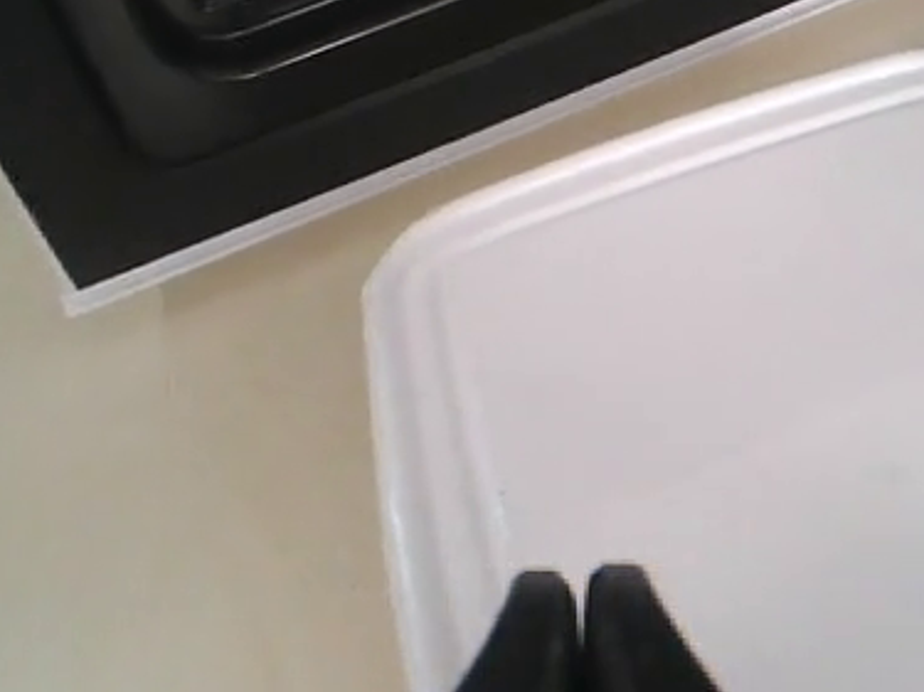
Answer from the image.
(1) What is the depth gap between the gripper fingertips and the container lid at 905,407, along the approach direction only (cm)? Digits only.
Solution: 12.5
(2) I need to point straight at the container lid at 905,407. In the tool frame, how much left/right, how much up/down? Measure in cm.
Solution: 6.9 right / 3.0 down
